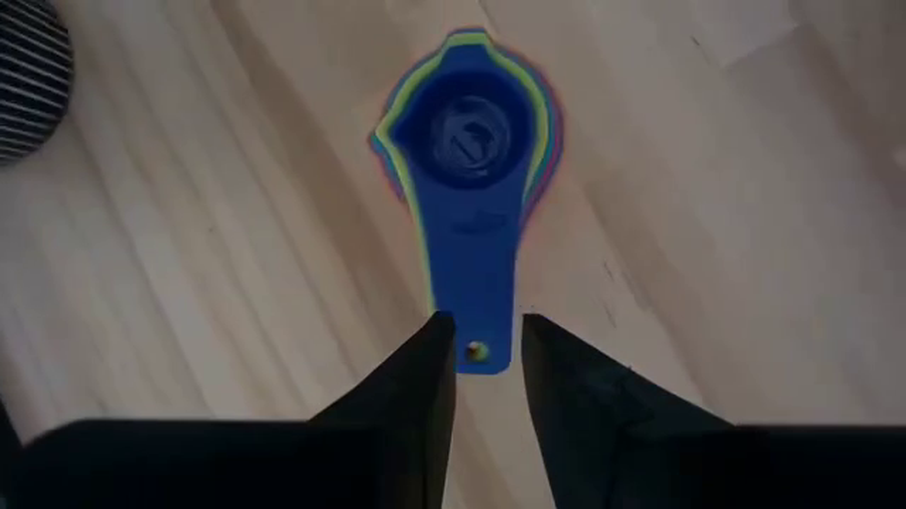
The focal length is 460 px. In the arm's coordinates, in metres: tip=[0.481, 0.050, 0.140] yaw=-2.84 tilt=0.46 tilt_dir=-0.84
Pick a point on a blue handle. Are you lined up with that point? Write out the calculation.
Blue handle: pixel (479, 351)
Going straight down, the gripper lands at: (529, 310)
Offset right in the picture: about -0.018 m
Offset up in the picture: about -0.013 m
Picture right, in the arm's axes = (cos(yaw), sin(yaw)) = (cos(-2.84), sin(-2.84)) = (-0.955, -0.297)
Picture up, in the arm's axes = (-sin(yaw), cos(yaw)) = (0.297, -0.955)
Move = offset right * picture right + offset up * picture up = -0.018 * (-0.955, -0.297) + (-0.013) * (0.297, -0.955) = (0.013, 0.018) m
New position = tip + move = (0.481, 0.050) + (0.013, 0.018) = (0.494, 0.068) m
Distance to move = sqrt(0.013^2 + 0.018^2) = 0.022 m
Lined up (within 0.02 m)? 0.022 >= 0.02, so no
